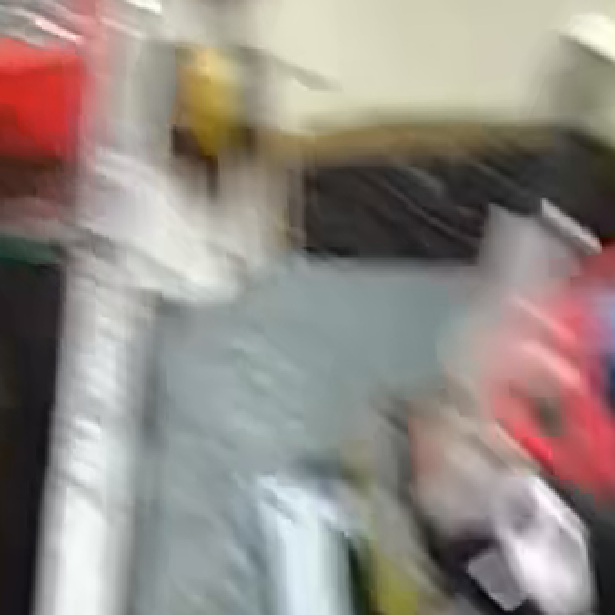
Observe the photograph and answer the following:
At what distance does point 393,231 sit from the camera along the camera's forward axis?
0.653 m

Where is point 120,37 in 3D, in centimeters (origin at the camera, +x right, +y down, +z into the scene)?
(-8.6, -12.4, 65.2)

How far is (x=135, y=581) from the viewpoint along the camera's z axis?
0.450 m

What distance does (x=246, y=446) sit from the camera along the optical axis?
0.493m

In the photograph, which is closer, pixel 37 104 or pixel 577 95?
pixel 37 104

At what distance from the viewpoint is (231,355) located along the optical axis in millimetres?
523

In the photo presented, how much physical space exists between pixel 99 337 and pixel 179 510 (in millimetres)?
87

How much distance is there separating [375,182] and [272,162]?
0.165ft

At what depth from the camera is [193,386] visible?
1.688 ft

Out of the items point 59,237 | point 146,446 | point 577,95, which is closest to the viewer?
point 146,446

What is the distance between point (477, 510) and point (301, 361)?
0.473ft

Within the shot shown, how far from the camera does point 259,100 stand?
0.673m

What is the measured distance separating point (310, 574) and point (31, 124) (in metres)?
0.226

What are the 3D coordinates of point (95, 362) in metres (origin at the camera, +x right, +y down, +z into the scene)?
(-0.079, 0.021, 0.518)

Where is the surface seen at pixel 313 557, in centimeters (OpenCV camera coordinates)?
(0.2, 8.2, 45.8)

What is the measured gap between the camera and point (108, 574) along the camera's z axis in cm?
45.3

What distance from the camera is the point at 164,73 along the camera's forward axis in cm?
65.5

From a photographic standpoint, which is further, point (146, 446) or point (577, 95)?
point (577, 95)

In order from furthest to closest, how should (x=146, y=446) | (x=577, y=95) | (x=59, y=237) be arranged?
1. (x=577, y=95)
2. (x=59, y=237)
3. (x=146, y=446)

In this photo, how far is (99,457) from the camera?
0.485 m

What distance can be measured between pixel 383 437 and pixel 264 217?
0.918ft

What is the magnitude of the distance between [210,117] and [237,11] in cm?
9.5
